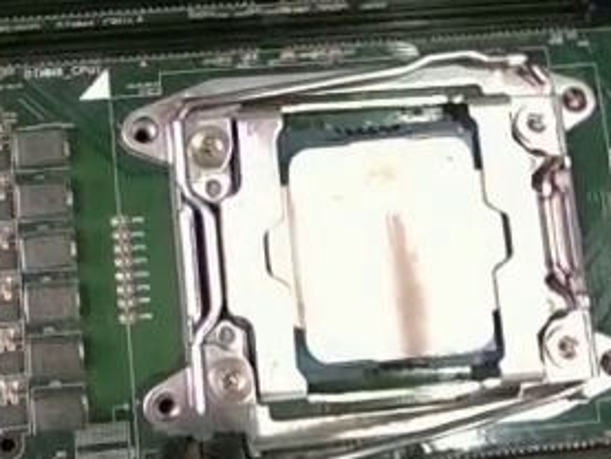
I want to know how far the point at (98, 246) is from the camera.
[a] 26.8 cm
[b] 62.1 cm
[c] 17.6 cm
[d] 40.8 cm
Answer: [c]
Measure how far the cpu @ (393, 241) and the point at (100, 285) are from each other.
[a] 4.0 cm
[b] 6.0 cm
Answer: [b]
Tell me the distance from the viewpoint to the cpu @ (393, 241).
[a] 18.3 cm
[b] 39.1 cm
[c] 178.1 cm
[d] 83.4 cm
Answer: [a]
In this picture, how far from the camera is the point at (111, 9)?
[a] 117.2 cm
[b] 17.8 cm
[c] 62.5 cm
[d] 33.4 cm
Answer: [b]
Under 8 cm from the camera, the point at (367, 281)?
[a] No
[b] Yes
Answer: [a]
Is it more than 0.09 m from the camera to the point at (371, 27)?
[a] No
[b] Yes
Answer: [b]
